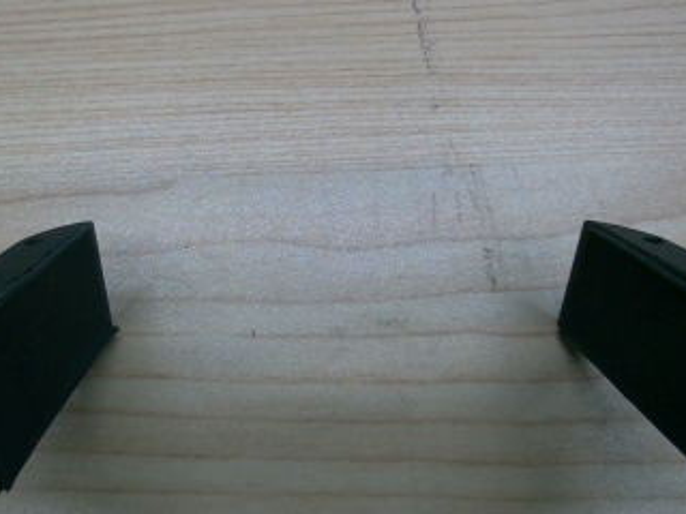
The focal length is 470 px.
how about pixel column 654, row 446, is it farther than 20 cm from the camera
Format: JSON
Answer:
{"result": false}
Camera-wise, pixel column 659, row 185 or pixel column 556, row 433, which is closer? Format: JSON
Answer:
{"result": "pixel column 556, row 433"}
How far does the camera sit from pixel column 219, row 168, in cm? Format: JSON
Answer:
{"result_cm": 14.9}
